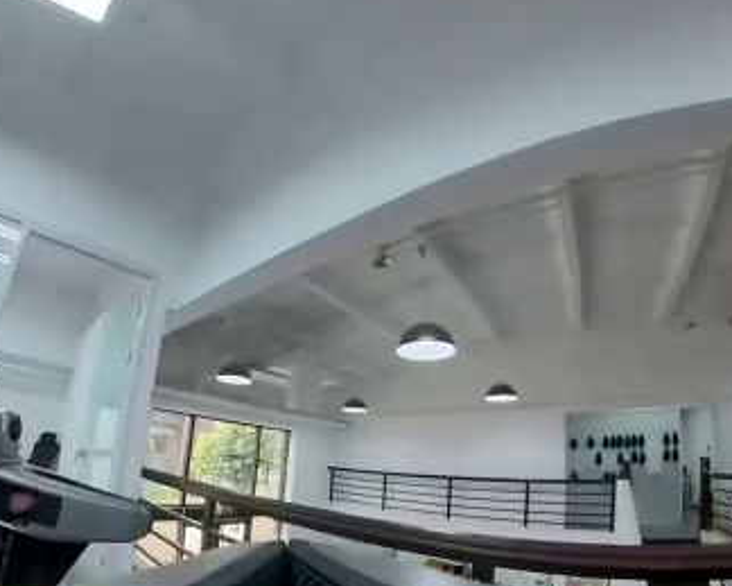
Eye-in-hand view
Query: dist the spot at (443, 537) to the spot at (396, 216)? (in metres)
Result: About 1.18 meters
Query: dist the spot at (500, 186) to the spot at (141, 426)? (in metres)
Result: About 2.34 meters
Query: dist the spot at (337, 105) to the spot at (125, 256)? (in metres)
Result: About 1.69 meters
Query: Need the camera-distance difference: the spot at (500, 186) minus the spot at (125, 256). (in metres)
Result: About -0.76 meters
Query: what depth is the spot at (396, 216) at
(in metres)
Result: About 1.46 meters
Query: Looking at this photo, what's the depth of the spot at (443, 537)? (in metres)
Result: About 0.81 meters
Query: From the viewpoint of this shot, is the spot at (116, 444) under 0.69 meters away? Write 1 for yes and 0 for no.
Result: 0
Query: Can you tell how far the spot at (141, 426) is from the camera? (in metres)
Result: About 1.78 meters
